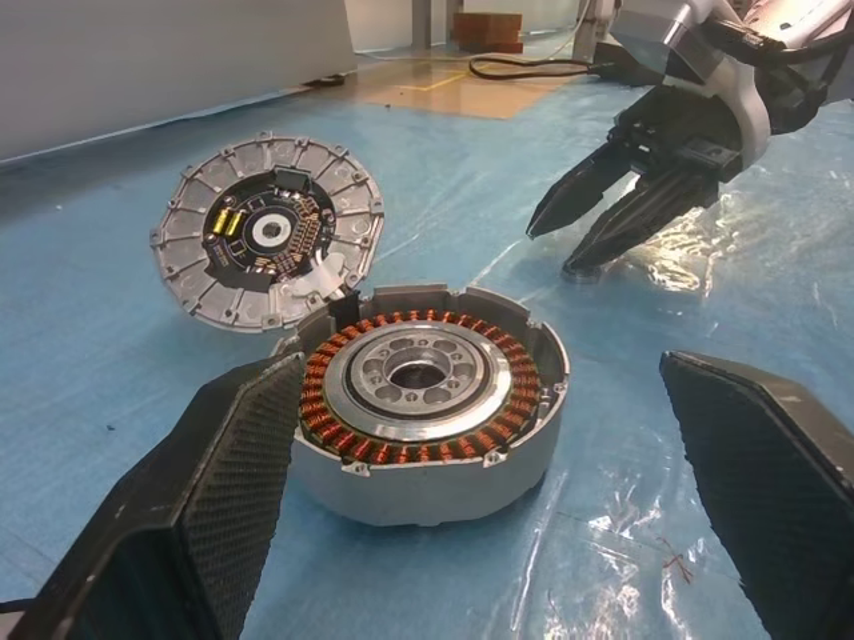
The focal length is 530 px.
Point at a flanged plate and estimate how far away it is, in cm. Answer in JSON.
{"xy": [268, 232], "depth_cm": 21.4}
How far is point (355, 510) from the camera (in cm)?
14.4
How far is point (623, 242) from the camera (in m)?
0.265
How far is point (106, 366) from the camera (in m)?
0.217
